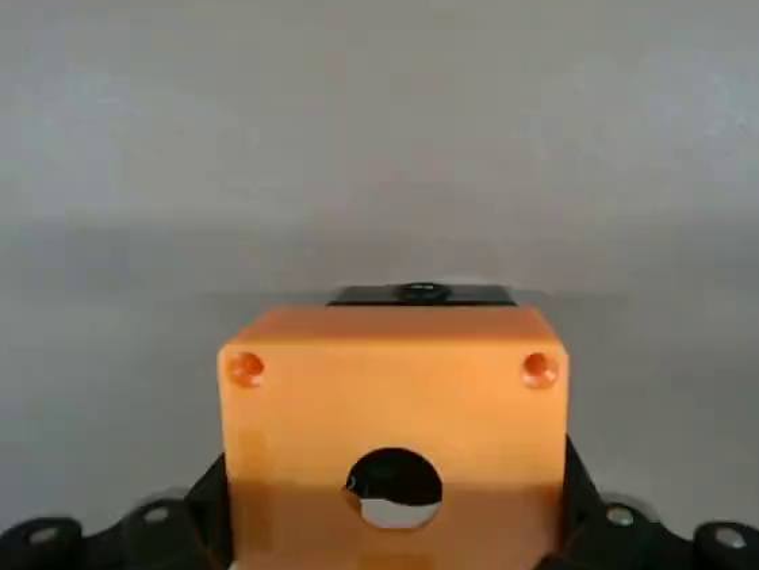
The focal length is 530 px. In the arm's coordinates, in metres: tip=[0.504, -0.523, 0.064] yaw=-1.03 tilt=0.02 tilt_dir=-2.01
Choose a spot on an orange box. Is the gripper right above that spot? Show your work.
Orange box: at (462, 386)
Where the gripper would land: (407, 445)
Error right in the image ≈ 0.014 m
Error up in the image ≈ 0.033 m
Image right, in the arm's axes = (cos(yaw), sin(yaw)) = (cos(-1.03), sin(-1.03)) = (0.515, -0.857)
Image up, in the arm's axes = (-sin(yaw), cos(yaw)) = (0.857, 0.515)
Move = error right · image right + error up · image up = 0.014 · (0.515, -0.857) + 0.033 · (0.857, 0.515) = (0.035, 0.005) m
New position = tip + move = (0.504, -0.523) + (0.035, 0.005) = (0.539, -0.518) m
Length of the move = √(0.035² + 0.005²) = 0.035 m
Lined up (within 0.02 m)? 0.035 ≥ 0.02, so no
